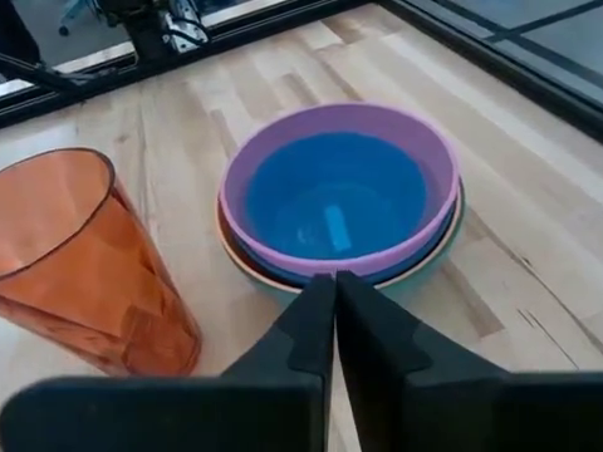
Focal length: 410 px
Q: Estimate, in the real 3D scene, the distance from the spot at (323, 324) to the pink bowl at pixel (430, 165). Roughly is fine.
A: Around 22 centimeters.
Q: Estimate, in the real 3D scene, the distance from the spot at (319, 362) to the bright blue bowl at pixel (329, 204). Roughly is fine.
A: Around 26 centimeters.
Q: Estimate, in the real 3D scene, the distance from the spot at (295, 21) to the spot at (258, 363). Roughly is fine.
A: Around 69 centimeters.
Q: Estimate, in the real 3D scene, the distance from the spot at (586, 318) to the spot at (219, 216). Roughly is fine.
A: Around 25 centimeters.
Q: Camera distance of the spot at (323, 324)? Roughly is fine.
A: Around 8 centimeters.
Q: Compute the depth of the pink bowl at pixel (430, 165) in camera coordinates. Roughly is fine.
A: Around 27 centimeters.
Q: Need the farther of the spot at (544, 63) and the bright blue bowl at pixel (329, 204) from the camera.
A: The spot at (544, 63).
